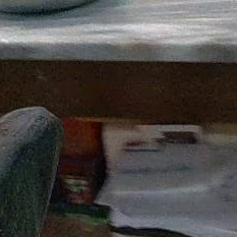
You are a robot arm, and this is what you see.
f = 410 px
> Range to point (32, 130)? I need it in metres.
0.086 m.
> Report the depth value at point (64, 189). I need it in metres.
Close to 1.128 m.
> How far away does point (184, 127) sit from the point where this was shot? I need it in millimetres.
That's 867 mm.
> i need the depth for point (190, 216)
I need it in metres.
It's roughly 0.765 m from the lens.
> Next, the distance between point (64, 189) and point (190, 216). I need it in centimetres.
It comes to 45.8 cm.
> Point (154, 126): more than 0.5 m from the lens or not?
Yes.
